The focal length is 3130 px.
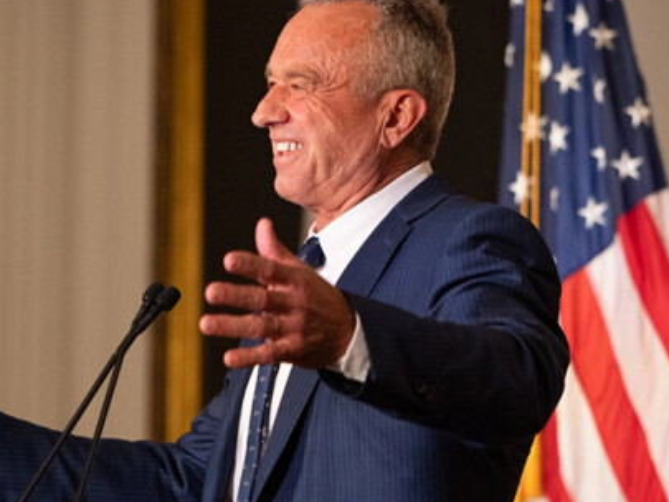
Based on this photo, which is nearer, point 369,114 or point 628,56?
point 369,114

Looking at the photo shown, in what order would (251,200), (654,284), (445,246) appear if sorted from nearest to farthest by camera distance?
(445,246)
(654,284)
(251,200)

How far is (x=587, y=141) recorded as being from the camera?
8.60 metres

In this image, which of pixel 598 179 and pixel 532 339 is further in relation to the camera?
pixel 598 179

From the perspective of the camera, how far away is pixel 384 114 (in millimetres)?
5467

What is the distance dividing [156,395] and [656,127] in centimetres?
234

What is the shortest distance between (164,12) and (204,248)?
915 millimetres

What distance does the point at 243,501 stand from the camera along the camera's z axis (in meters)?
4.72

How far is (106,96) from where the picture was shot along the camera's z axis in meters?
11.1

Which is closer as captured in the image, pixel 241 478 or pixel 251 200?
pixel 241 478

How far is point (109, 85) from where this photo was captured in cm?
1105

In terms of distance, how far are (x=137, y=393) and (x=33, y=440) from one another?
525 centimetres

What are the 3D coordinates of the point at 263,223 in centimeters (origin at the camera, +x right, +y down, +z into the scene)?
(-8, -3, 340)

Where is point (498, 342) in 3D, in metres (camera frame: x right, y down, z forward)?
(0.21, 0.12, 4.02)

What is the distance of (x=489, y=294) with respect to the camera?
4392 millimetres

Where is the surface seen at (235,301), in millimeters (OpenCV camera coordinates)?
(-103, 53, 3267)

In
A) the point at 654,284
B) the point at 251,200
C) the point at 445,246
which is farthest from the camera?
the point at 251,200

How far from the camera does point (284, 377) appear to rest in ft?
16.4

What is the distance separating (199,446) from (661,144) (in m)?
3.37

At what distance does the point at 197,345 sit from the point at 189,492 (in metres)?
4.86

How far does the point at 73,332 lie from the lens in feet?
36.1

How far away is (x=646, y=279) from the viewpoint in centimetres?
833

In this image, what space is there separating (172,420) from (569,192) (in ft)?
6.92
